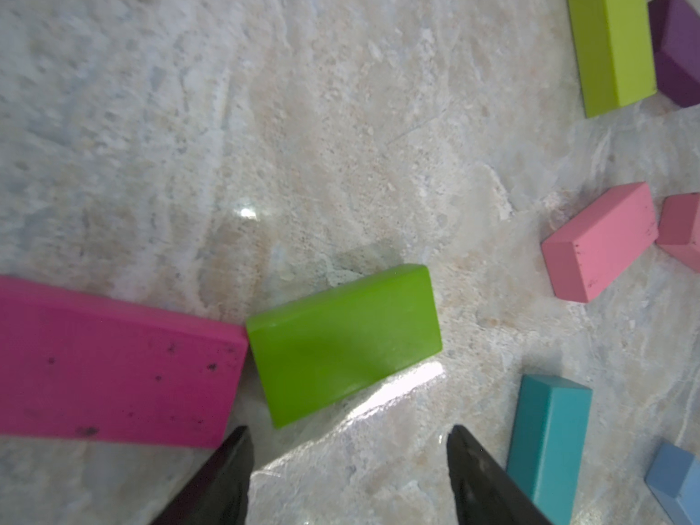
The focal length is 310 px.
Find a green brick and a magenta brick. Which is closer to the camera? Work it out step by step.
Green brick: pixel (332, 341), depth: about 9.1 cm
Magenta brick: pixel (44, 360), depth: about 6.6 cm
Comparison: 6.6 < 9.1
Closer: magenta brick
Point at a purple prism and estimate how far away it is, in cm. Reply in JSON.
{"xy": [687, 44], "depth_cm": 15.3}
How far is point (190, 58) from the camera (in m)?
0.085
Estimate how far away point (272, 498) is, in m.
0.102
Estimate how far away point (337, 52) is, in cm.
10.1
